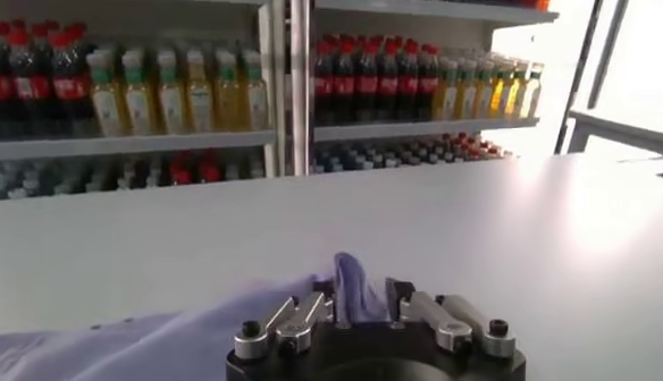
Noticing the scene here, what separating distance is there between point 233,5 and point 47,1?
0.508m

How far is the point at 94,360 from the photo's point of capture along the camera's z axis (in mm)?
244

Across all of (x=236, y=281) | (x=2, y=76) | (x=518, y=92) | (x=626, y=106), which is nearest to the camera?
(x=236, y=281)

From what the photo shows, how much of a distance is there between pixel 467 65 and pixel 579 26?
131.5 centimetres

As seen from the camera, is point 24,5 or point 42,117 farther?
point 24,5

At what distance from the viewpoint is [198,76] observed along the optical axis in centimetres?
95.9

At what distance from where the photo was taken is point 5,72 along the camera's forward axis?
0.833 m

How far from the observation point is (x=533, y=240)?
0.424 m

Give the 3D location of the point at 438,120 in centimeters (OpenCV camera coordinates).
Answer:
(34.8, -22.5, 121.0)

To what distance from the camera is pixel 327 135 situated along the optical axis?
3.650 ft

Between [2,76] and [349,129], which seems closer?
[2,76]

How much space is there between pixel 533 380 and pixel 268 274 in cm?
22.5

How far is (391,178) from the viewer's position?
570 mm

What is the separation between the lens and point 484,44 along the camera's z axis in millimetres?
1590

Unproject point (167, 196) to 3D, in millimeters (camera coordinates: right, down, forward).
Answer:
(-208, 8, 480)

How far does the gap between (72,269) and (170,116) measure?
69.9 centimetres

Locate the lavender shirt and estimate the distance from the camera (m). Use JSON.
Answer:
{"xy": [349, 280], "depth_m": 0.317}

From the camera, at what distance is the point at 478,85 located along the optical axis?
4.040 ft
